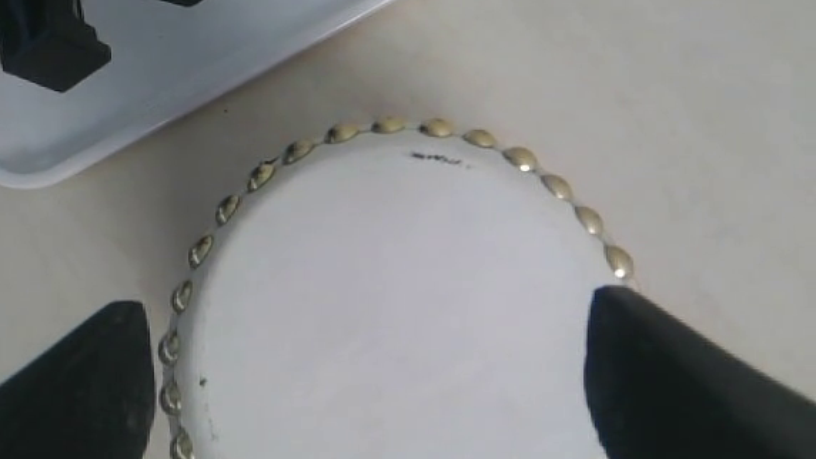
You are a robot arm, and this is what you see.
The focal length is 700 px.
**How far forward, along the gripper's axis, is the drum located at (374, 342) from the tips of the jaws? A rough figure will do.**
4 centimetres

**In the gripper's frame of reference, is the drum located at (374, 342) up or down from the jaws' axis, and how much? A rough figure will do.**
3 centimetres down

